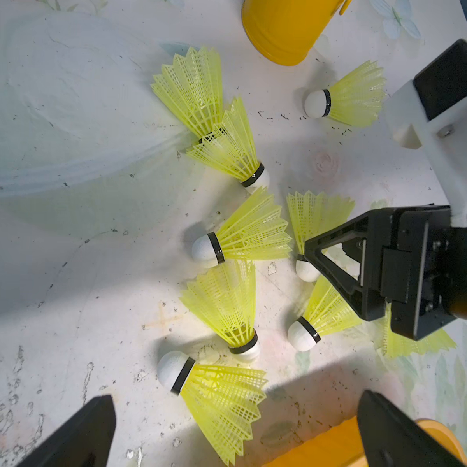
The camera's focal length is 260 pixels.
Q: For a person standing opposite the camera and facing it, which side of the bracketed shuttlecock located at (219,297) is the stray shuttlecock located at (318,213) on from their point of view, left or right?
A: Left
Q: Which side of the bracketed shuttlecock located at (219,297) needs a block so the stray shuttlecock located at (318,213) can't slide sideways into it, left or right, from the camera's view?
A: Right
